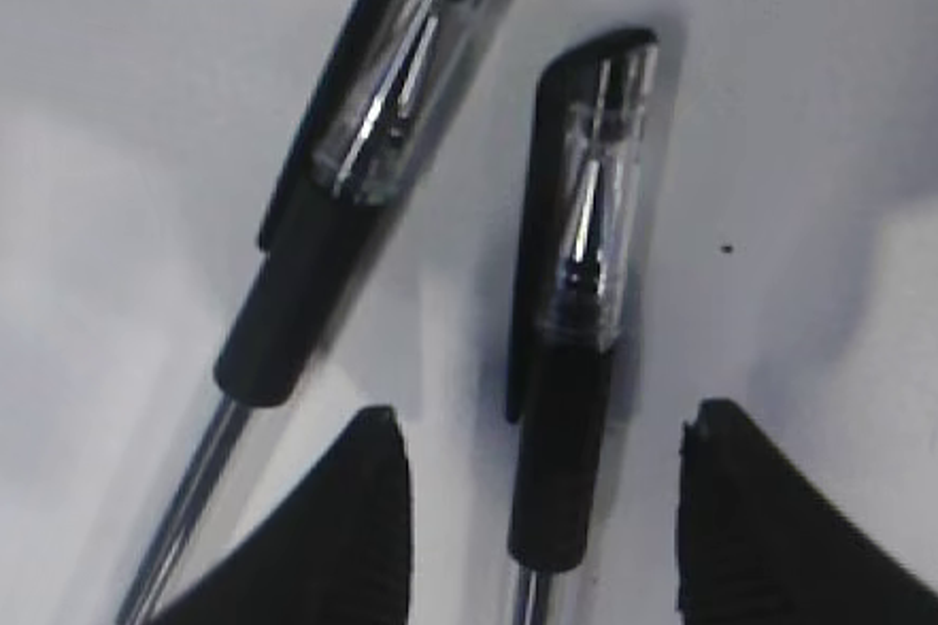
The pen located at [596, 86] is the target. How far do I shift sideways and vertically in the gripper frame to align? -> right by 0.007 m; up by 0.039 m
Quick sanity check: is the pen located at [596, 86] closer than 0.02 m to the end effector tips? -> no
